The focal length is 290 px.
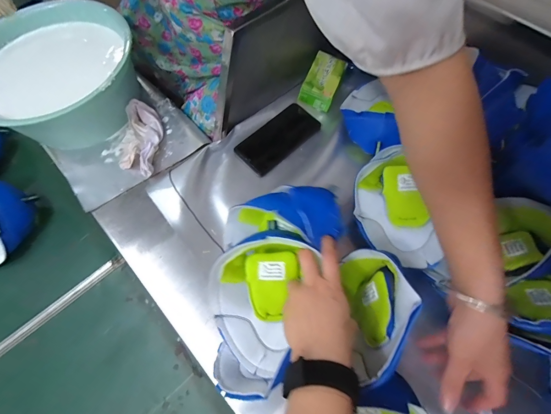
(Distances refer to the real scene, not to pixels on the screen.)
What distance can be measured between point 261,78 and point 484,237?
1.563 feet

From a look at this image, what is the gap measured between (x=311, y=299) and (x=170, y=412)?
0.289 meters

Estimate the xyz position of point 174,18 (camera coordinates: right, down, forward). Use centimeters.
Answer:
(-18.5, -34.4, 53.3)

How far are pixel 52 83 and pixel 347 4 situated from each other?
0.577 meters

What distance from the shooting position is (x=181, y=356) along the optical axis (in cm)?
44.7

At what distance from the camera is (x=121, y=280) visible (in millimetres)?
484

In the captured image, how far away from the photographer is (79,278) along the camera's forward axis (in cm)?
51.3

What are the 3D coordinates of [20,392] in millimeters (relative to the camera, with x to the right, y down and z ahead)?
(-381, 277, 436)

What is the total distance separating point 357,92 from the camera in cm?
56.3

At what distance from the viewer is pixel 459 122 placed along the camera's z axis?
28.2 cm

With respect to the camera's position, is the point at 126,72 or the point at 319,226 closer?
the point at 319,226

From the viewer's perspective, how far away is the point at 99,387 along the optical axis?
1.426 ft

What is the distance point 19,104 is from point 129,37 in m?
0.233

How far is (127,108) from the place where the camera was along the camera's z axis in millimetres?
583

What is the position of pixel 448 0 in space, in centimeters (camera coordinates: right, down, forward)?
(14.7, -17.5, 24.7)

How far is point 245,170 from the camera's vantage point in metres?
0.549

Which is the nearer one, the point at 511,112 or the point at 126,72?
the point at 511,112

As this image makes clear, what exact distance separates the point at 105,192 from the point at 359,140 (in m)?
0.476

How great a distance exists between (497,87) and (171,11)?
1.768ft

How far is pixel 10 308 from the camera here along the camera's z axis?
48.6 centimetres

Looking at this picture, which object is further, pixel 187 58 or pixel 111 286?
pixel 187 58

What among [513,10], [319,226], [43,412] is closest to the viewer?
[319,226]

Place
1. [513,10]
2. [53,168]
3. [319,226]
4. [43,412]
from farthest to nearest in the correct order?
[53,168], [513,10], [43,412], [319,226]
